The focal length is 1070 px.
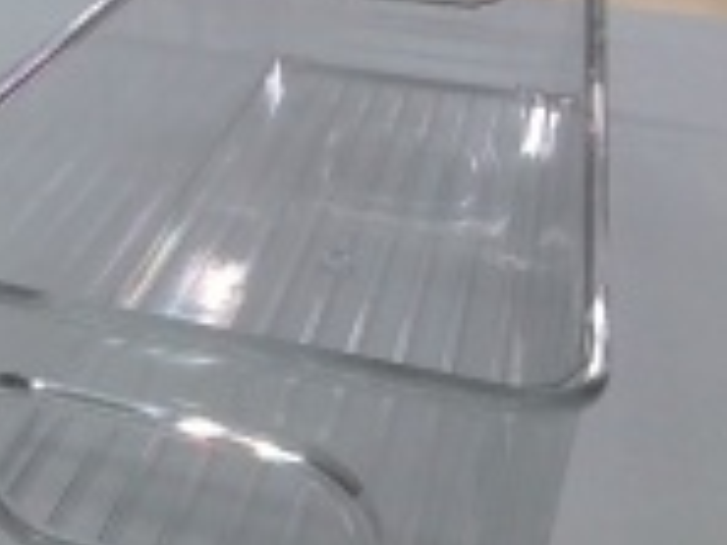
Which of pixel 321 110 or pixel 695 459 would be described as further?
pixel 321 110

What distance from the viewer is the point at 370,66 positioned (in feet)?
1.196

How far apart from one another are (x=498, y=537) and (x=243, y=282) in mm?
139

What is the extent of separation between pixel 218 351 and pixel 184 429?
1.4 cm

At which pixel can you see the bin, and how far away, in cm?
[262,238], 27.9 cm

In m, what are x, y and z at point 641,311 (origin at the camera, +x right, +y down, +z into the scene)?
(0.063, 0.008, 0.270)

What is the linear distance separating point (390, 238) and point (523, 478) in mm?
161

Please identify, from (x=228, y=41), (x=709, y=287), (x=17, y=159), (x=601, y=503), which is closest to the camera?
(x=17, y=159)

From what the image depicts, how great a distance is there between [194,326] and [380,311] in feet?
0.443

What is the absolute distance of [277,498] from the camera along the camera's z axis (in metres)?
0.198

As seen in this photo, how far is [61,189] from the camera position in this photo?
20.7 cm

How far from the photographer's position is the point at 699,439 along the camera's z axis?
0.770 ft

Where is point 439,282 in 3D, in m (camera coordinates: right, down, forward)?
(0.017, 0.002, 0.272)

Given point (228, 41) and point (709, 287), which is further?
point (228, 41)

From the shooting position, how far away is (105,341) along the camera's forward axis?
129 millimetres

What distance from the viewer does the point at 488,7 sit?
13.73 inches

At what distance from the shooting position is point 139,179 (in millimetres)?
253

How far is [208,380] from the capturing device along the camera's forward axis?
12.8 cm
